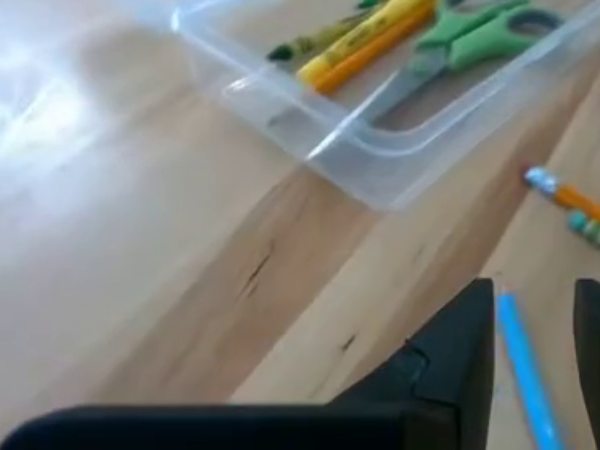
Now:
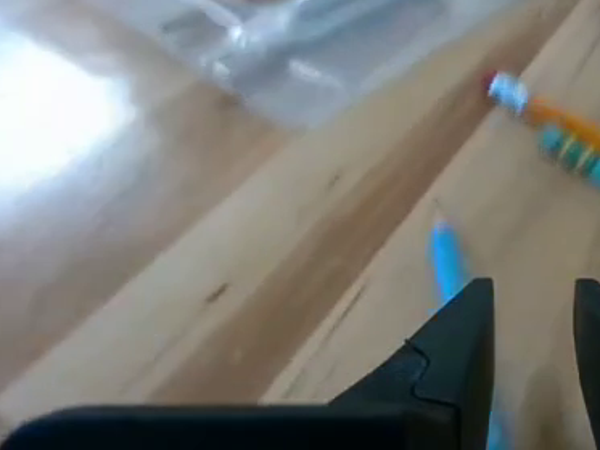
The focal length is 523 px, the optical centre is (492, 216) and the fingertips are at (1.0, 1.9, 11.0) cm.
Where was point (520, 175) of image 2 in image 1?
[555, 248]
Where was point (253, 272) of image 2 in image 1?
[371, 326]
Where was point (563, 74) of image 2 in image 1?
[580, 160]
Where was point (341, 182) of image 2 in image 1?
[423, 255]
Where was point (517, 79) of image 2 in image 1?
[545, 165]
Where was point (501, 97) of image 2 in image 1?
[535, 182]
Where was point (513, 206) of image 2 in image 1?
[552, 273]
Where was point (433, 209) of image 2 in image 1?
[494, 278]
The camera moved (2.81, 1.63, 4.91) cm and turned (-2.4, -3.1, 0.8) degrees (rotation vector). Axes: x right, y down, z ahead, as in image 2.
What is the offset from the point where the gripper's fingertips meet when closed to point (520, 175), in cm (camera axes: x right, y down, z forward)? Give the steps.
In image 1: (555, 248)
Lens distortion: small
With the camera's turn undone = (555, 248) rotated by (2.4, 3.1, -0.8) degrees = (584, 225)
Parallax in x = 584 − 520 = 64 px
Pixels from centre = 584 − 492 = 92 px
Depth = (focal length × move right − pixels from centre × move ahead) / parallax = (523 × 2.81 − 92 × 4.91) / 64 = (1469.63 − 451.72) / 64 = 1017.91 / 64 = 15.9 cm
Right of the camera = (x − centre x) × depth / focal length = (520 − 492) × 15.9 / 523 = 0.9 cm
Down from the camera = (y − centre y) × depth / focal length = (175 − 216) × 15.9 / 523 = -1.2 cm
Offset = (right, down, depth) − fingertips = (0.9, -1.2, 15.9) − (1.0, 1.9, 11.0) = (-0.1, -3.1, 4.9) cm
If I closed now, would that point be between the fingertips? no
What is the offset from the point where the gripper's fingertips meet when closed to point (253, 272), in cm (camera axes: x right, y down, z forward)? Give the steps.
In image 1: (371, 326)
Lens distortion: small
With the camera's turn undone = (371, 326) rotated by (2.4, 3.1, -0.8) degrees = (403, 304)
Parallax in x = 403 − 253 = 150 px
Pixels from centre = 403 − 492 = -89 px
Depth = (focal length × move right − pixels from centre × move ahead) / parallax = (523 × 2.81 − (-89) × 4.91) / 150 = (1469.63 − (-436.99)) / 150 = 1906.62 / 150 = 12.7 cm
Right of the camera = (x − centre x) × depth / focal length = (253 − 492) × 12.7 / 523 = -5.8 cm
Down from the camera = (y − centre y) × depth / focal length = (272 − 216) × 12.7 / 523 = 1.4 cm
Offset = (right, down, depth) − fingertips = (-5.8, 1.4, 12.7) − (1.0, 1.9, 11.0) = (-6.8, -0.5, 1.7) cm
If I closed now, would that point be between the fingertips? no
